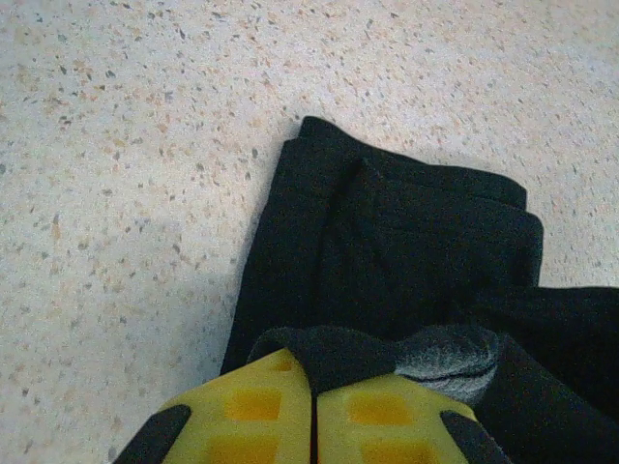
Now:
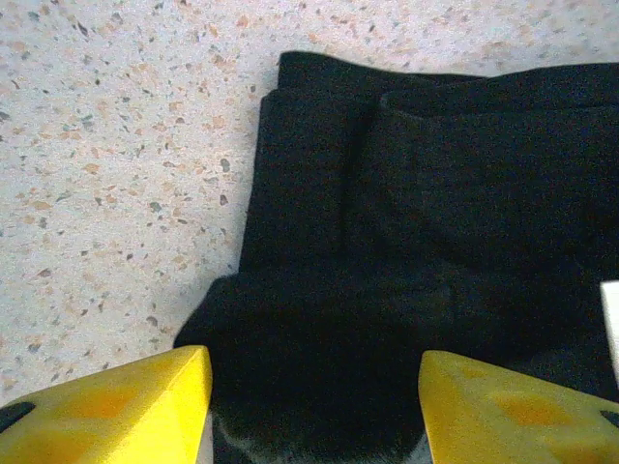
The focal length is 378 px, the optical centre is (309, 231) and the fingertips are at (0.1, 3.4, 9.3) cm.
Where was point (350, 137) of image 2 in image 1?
[338, 180]
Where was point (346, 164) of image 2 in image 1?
[333, 197]
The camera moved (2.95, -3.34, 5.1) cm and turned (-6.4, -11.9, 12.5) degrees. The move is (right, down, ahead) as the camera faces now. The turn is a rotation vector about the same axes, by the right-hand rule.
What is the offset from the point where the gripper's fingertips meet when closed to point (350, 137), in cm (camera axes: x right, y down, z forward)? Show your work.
Same point in image 1: (338, 180)
Lens distortion: small
Without the rotation = (338, 180) rotated by (6.4, 11.9, -12.5) degrees = (403, 119)
Shift in x = 403 − 350 = 53 px
Pixels from centre = 403 − 309 = 94 px
Depth = (focal length × move right − pixels from centre × move ahead) / shift = (378 × 2.95 − 94 × 5.1) / 53 = (1115.1 − 479.4) / 53 = 635.7 / 53 = 12.0 cm
Right of the camera = (x − centre x) × depth / focal length = (350 − 309) × 12.0 / 378 = 1.3 cm
Down from the camera = (y − centre y) × depth / focal length = (137 − 231) × 12.0 / 378 = -3.0 cm
From the fingertips = (right, down, depth) − fingertips = (1.3, -3.0, 12.0) − (0.1, 3.4, 9.3) = (1.2, -6.4, 2.7) cm
Would closing now pinch that exact spot? no
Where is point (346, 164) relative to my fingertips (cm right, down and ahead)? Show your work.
Same point in image 1: (333, 197)
Lens distortion: small
Without the rotation = (333, 197) rotated by (6.4, 11.9, -12.5) degrees = (401, 139)
Shift in x = 401 − 346 = 55 px
Pixels from centre = 401 − 309 = 92 px
Depth = (focal length × move right − pixels from centre × move ahead) / shift = (378 × 2.95 − 92 × 5.1) / 55 = (1115.1 − 469.2) / 55 = 645.9 / 55 = 11.7 cm
Right of the camera = (x − centre x) × depth / focal length = (346 − 309) × 11.7 / 378 = 1.1 cm
Down from the camera = (y − centre y) × depth / focal length = (164 − 231) × 11.7 / 378 = -2.1 cm
From the fingertips = (right, down, depth) − fingertips = (1.1, -2.1, 11.7) − (0.1, 3.4, 9.3) = (1.0, -5.5, 2.4) cm
Would closing now pinch that exact spot? no
